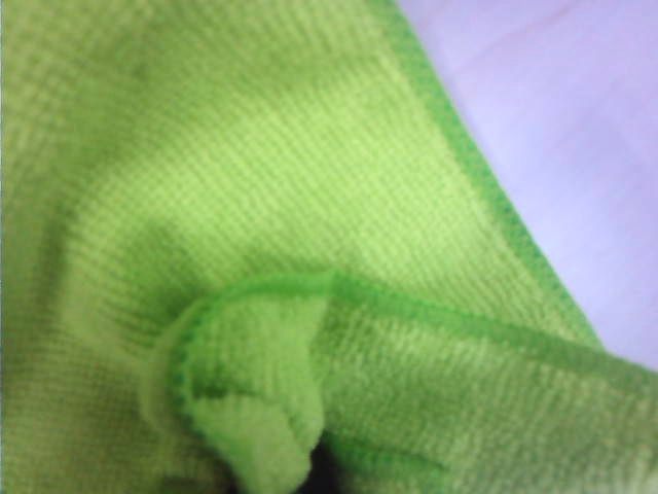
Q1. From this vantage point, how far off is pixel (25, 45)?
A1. 7.8 cm.

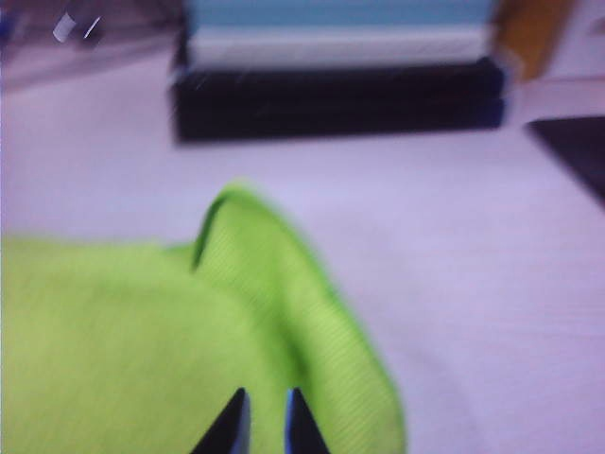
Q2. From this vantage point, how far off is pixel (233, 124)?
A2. 35.2 cm.

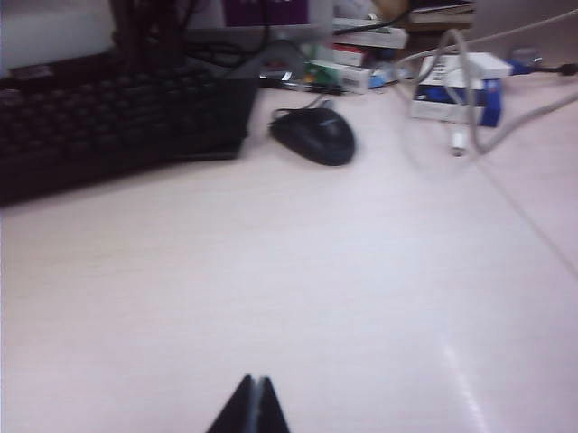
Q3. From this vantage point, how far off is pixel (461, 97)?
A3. 47.0 cm.

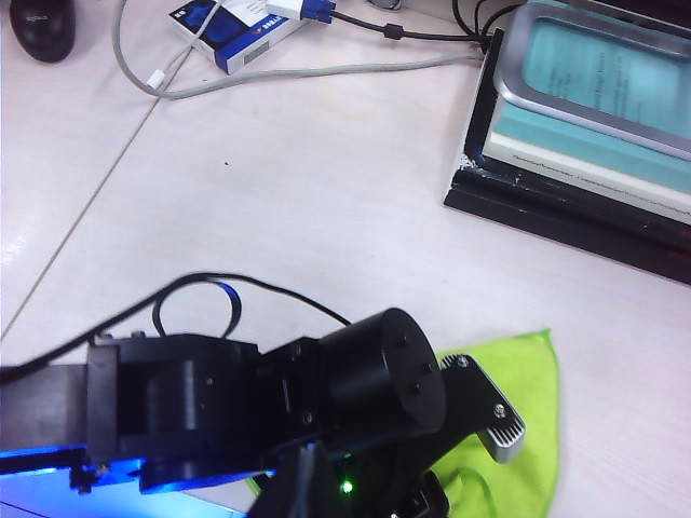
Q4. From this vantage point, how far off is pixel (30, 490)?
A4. 35.7 cm.

